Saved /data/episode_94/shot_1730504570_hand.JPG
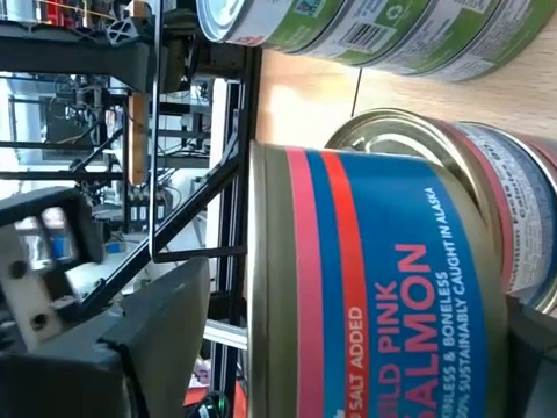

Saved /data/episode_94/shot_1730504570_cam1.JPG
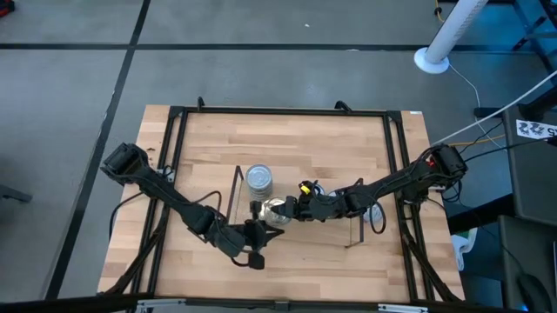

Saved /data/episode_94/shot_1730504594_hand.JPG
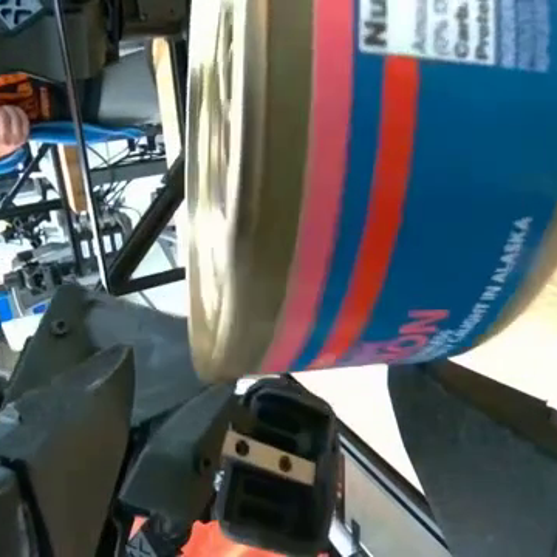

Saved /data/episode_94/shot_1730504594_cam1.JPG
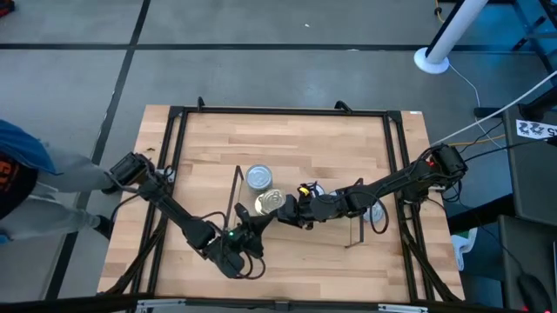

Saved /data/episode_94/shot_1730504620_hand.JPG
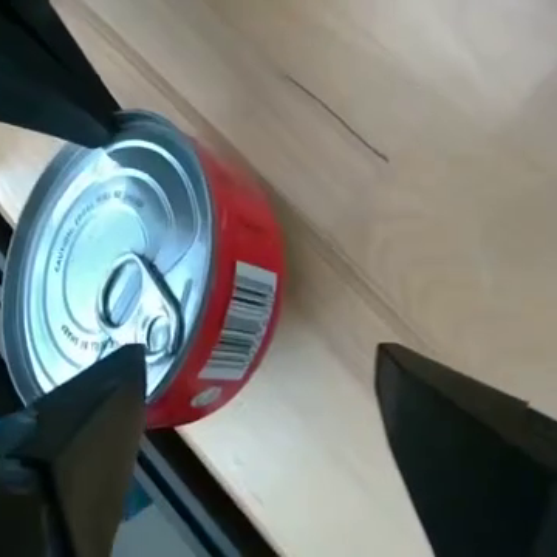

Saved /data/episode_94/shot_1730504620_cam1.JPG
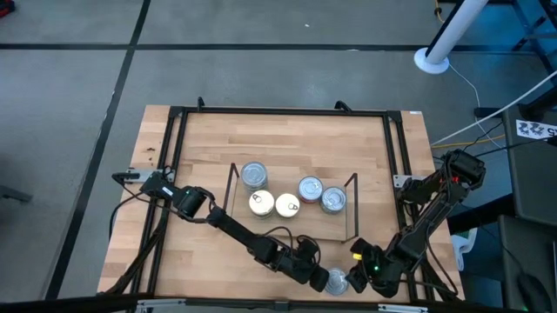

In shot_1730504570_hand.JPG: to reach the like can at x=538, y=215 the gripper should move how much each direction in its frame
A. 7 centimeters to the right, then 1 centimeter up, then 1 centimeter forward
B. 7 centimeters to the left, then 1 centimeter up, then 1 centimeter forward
A

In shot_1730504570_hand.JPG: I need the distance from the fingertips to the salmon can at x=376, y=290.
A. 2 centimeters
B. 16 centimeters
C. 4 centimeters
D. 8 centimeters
C

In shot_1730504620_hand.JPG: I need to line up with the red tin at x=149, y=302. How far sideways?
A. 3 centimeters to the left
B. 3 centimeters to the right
A

